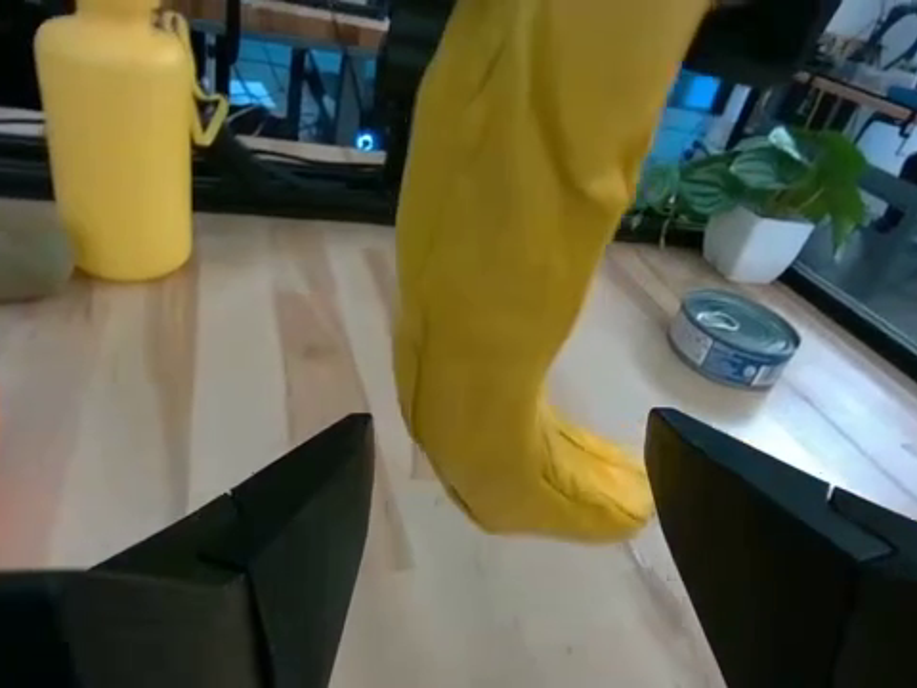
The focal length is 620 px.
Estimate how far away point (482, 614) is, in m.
0.243
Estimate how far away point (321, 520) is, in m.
0.076
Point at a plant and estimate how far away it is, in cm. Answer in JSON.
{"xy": [788, 174], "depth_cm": 52.4}
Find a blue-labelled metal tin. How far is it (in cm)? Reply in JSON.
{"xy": [732, 337], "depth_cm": 42.8}
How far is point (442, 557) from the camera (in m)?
0.261
